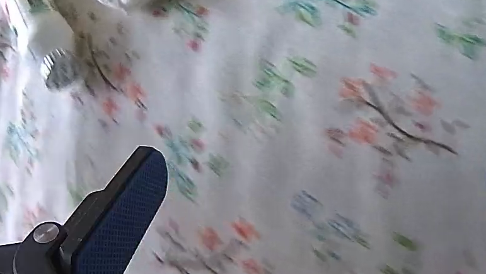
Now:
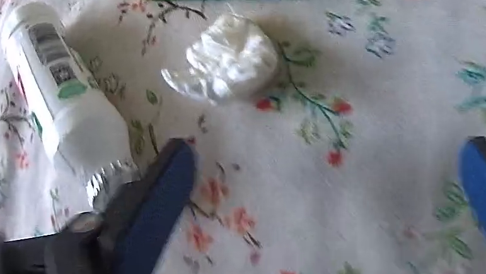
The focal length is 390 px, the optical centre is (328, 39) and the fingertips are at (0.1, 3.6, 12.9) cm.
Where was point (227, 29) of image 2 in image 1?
out of view
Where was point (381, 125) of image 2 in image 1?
[226, 22]
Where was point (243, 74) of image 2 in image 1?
out of view
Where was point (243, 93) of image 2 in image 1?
[139, 2]
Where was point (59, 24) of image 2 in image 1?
out of view
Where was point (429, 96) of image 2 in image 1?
[259, 3]
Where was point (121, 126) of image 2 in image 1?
[69, 31]
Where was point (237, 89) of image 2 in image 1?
out of view
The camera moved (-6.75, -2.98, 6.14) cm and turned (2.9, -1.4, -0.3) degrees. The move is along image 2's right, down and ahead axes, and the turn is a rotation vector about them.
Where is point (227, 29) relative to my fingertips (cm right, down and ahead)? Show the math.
Match in image 1: out of view, so can't triangulate
Estimated depth: about 14.5 cm
Right of the camera = (x - centre x) * depth / focal length = (227 - 328) * 14.5 / 390 = -3.8 cm
Down from the camera = (y - centre y) * depth / focal length = (29 - 39) * 14.5 / 390 = -0.4 cm
From the fingertips = (right, down, depth) - fingertips = (-3.8, -0.4, 14.5) - (0.1, 3.6, 12.9) = (-3.9, -4.0, 1.6) cm
Is that point where the fingertips would close? no
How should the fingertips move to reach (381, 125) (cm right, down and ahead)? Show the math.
Match in image 1: (226, 22)
Lens distortion: small
Corrected for the turn = (226, 22) rotated by (-2.9, 1.4, 0.3) degrees = (236, 41)
Parallax in x = 236 - 381 = -145 px
Pixels from centre = 236 - 328 = -92 px
Depth = (focal length * move right - pixels from centre * move ahead) / parallax = (390 * (-6.75) - (-92) * 6.14) / (-145) = (-2632.5 - (-564.88)) / (-145) = -2067.62 / (-145) = 14.3 cm
Right of the camera = (x - centre x) * depth / focal length = (381 - 328) * 14.3 / 390 = 1.9 cm
Down from the camera = (y - centre y) * depth / focal length = (125 - 39) * 14.3 / 390 = 3.2 cm
From the fingertips = (right, down, depth) - fingertips = (1.9, 3.2, 14.3) - (0.1, 3.6, 12.9) = (1.8, -0.4, 1.4) cm
Is that point where the fingertips would close? maybe
